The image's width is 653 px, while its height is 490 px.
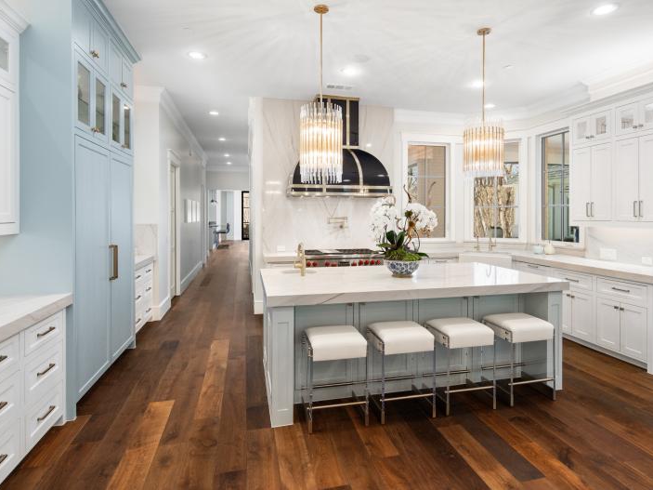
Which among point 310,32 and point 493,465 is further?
point 310,32

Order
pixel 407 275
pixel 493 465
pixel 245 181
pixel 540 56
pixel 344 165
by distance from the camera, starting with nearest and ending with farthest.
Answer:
1. pixel 493 465
2. pixel 407 275
3. pixel 540 56
4. pixel 344 165
5. pixel 245 181

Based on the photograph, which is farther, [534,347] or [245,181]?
[245,181]

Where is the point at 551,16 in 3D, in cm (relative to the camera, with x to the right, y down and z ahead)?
(180, -183, 330)

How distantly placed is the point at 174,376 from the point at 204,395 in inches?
21.2

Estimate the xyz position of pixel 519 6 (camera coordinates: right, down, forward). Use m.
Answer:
(1.48, -1.82, 3.15)

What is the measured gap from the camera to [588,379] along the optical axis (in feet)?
11.1

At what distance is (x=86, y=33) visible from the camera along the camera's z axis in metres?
2.94

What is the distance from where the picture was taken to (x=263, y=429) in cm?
265

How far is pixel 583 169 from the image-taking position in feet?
14.7

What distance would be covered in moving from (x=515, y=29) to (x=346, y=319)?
2.84m

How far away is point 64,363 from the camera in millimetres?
2715

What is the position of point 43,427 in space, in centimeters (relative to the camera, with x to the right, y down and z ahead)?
(-166, 107, 246)

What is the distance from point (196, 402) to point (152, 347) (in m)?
1.54

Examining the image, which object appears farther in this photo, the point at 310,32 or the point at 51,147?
the point at 310,32

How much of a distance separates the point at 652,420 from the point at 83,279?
3952mm

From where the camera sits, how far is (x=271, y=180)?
18.3 ft

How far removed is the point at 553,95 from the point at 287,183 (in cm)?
364

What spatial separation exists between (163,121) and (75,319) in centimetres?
368

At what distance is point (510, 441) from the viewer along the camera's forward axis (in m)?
2.46

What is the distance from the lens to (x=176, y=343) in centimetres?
447

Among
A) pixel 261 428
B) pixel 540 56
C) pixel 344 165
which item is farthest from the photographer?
pixel 344 165

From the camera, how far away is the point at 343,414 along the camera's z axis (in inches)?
112
